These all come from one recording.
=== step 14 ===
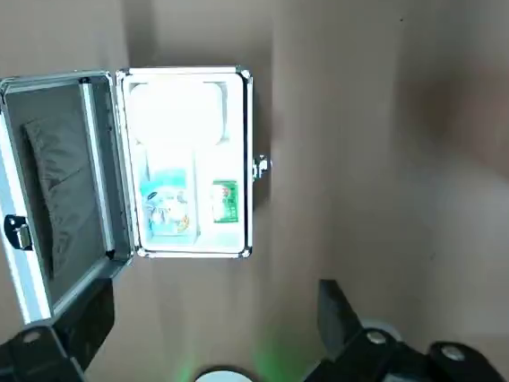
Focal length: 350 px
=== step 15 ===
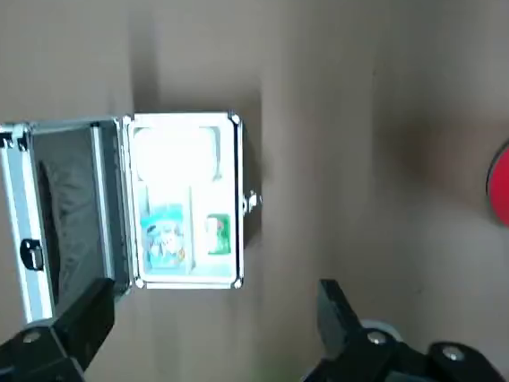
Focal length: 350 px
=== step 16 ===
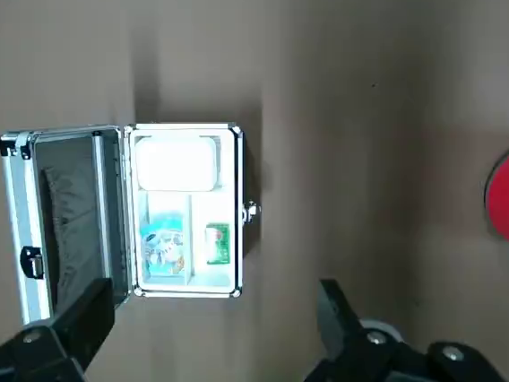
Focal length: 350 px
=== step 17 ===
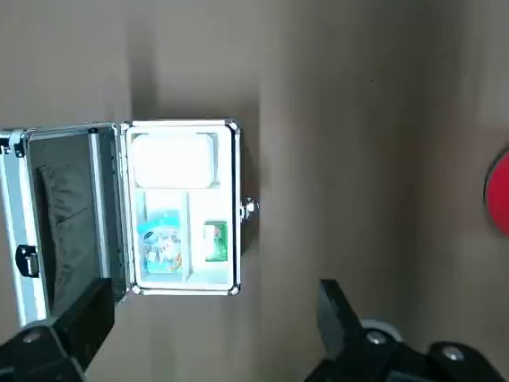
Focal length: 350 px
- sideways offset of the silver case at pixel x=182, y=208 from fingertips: Left by 3.1 in
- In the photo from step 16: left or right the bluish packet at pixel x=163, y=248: Left
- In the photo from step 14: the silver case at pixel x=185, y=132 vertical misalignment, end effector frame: Up by 2.5 in
